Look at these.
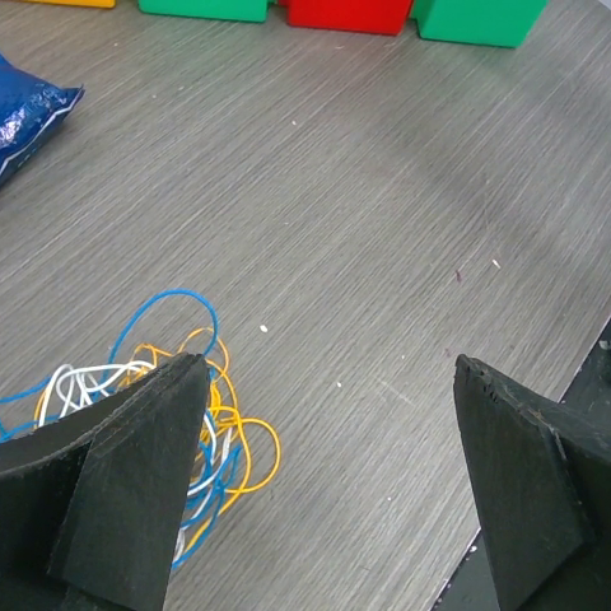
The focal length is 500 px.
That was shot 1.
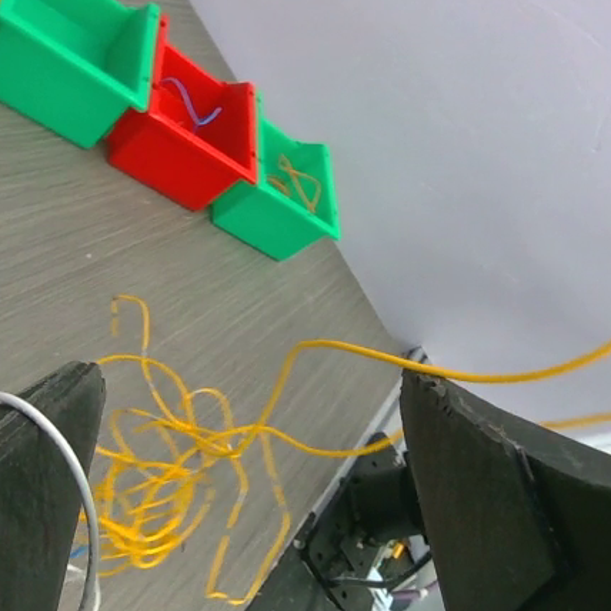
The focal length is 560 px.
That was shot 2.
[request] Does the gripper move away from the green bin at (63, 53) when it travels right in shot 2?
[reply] yep
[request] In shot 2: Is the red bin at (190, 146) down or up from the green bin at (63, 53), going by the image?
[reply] down
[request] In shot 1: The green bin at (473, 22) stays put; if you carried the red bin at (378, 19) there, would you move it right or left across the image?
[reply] right
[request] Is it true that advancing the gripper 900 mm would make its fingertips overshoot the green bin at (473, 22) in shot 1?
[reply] yep
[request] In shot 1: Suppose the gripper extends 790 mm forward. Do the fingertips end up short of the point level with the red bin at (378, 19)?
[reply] nope
